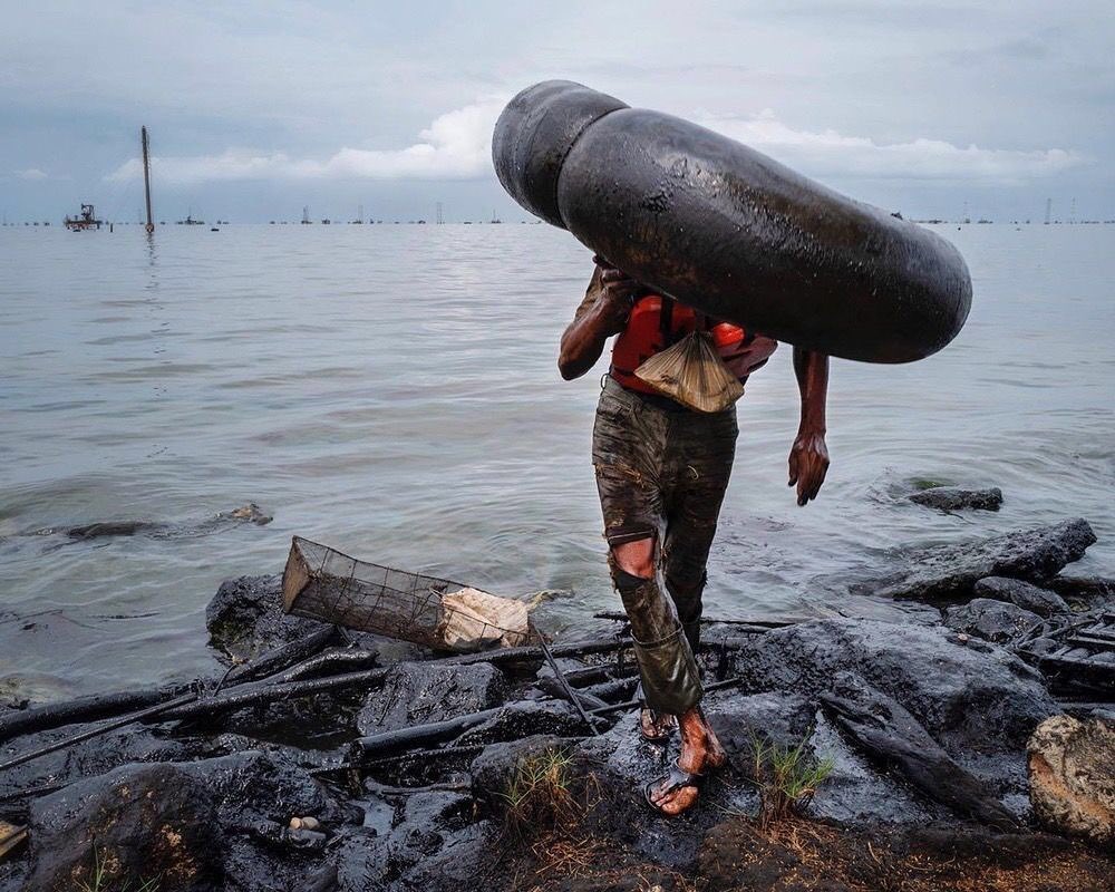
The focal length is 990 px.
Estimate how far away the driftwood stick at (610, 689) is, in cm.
510.9
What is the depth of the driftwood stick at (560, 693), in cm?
502.0
